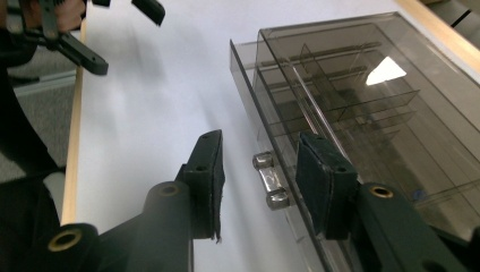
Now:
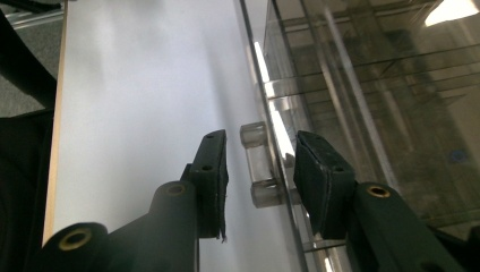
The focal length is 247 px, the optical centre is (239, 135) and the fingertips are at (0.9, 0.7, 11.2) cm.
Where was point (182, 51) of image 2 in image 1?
[184, 111]
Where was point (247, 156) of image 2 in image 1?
[260, 175]
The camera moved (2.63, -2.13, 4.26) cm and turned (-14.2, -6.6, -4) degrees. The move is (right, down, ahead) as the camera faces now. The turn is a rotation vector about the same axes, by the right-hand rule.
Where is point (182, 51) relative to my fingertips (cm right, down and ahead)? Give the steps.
Same point in image 1: (184, 111)
Lens distortion: small
With the camera's turn undone = (184, 111) rotated by (14.2, 6.6, 4) degrees = (215, 44)
Shift in x = 215 - 182 = 33 px
Pixels from centre = 215 - 239 = -24 px
Depth = (focal length * move right - pixels from centre * move ahead) / shift = (247 * 2.63 - (-24) * 4.26) / 33 = (649.61 - (-102.24)) / 33 = 751.85 / 33 = 22.8 cm
Right of the camera = (x - centre x) * depth / focal length = (182 - 239) * 22.8 / 247 = -5.3 cm
Down from the camera = (y - centre y) * depth / focal length = (51 - 135) * 22.8 / 247 = -7.8 cm
From the fingertips = (right, down, depth) - fingertips = (-5.3, -7.8, 22.8) - (0.9, 0.7, 11.2) = (-6.2, -8.5, 11.6) cm
Between the fingers? no
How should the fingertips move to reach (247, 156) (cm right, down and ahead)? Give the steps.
Same point in image 1: (260, 175)
Lens distortion: small
With the camera's turn undone = (260, 175) rotated by (14.2, 6.6, 4) degrees = (288, 116)
Shift in x = 288 - 247 = 41 px
Pixels from centre = 288 - 239 = 49 px
Depth = (focal length * move right - pixels from centre * move ahead) / shift = (247 * 2.63 - 49 * 4.26) / 41 = (649.61 - 208.74) / 41 = 440.87 / 41 = 10.8 cm
Right of the camera = (x - centre x) * depth / focal length = (247 - 239) * 10.8 / 247 = 0.3 cm
Down from the camera = (y - centre y) * depth / focal length = (156 - 135) * 10.8 / 247 = 0.9 cm
From the fingertips = (right, down, depth) - fingertips = (0.3, 0.9, 10.8) - (0.9, 0.7, 11.2) = (-0.6, 0.2, -0.4) cm
Between the fingers? yes
